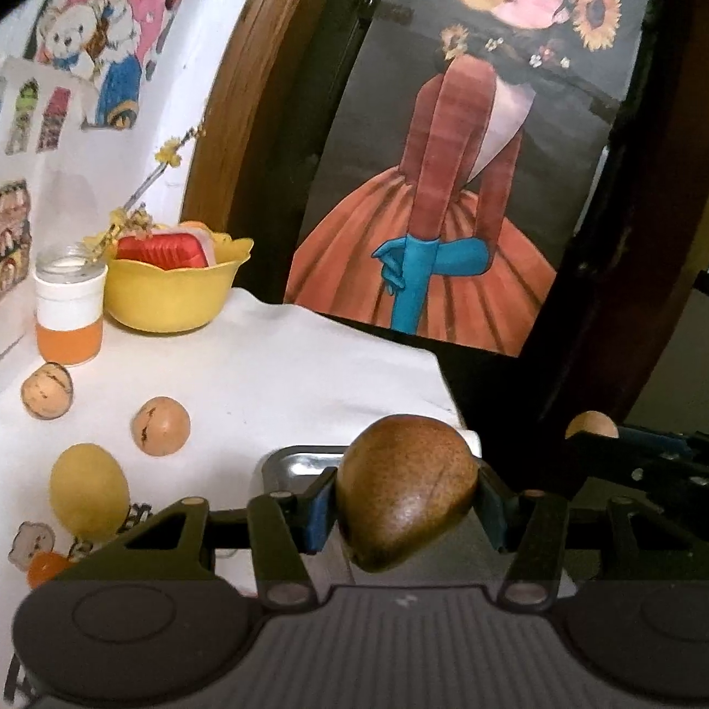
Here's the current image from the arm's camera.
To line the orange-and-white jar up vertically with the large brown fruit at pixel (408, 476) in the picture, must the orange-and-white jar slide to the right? yes
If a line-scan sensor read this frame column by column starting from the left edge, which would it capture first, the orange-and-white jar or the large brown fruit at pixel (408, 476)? the orange-and-white jar
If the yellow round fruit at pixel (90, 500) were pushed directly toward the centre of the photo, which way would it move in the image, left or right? right
